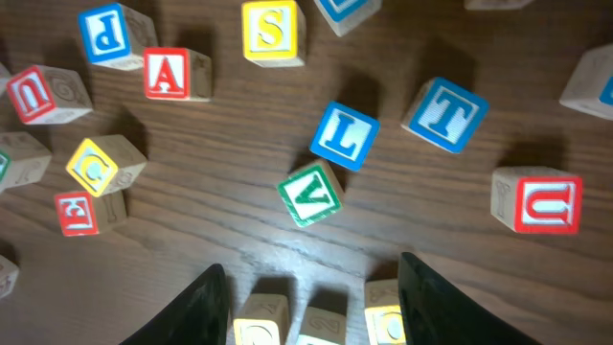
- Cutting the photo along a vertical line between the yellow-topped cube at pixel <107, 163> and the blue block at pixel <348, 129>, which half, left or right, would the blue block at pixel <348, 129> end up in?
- right
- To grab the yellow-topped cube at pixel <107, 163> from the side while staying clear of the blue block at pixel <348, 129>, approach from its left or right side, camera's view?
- left
